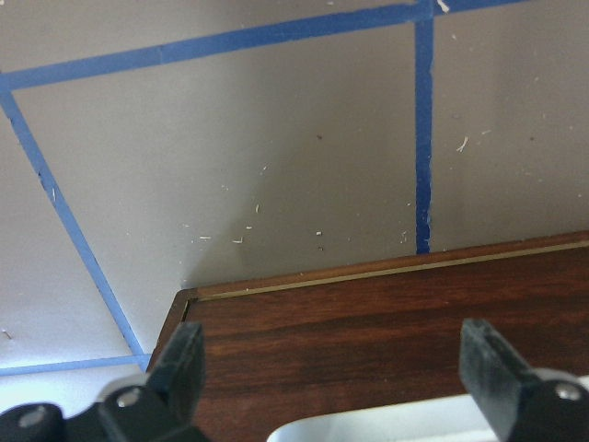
Give me the depth of the spot at (x=196, y=165).
10.6 inches.
distance from the spot at (x=378, y=45) to the spot at (x=464, y=88)?
2.2 inches.
In this picture, how far from the camera is the spot at (x=74, y=222)?
11.6 inches.
Work out how far the spot at (x=312, y=139) is from the spot at (x=575, y=117).
6.1 inches.
If you measured straight from the spot at (x=74, y=222) to the spot at (x=104, y=88) with a ruler, what would you get?
4.0 inches.
